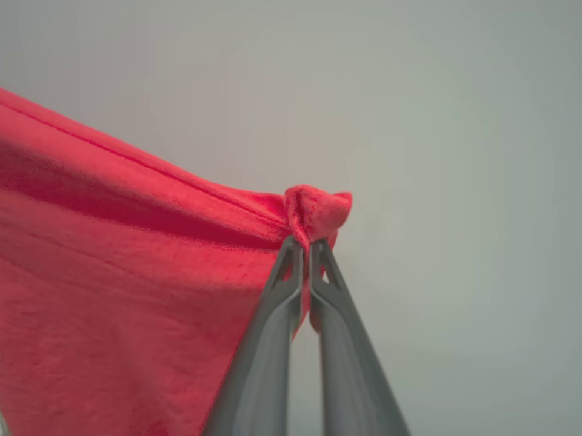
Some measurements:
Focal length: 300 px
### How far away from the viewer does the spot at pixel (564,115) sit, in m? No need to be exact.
0.15 m

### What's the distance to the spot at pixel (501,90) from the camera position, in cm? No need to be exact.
15 cm

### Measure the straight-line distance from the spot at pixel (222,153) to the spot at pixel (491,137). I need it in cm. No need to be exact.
20 cm

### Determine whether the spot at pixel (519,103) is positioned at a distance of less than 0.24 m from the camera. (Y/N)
Y

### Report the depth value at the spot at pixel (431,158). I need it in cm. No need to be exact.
19 cm

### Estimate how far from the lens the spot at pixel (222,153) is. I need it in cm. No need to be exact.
26 cm

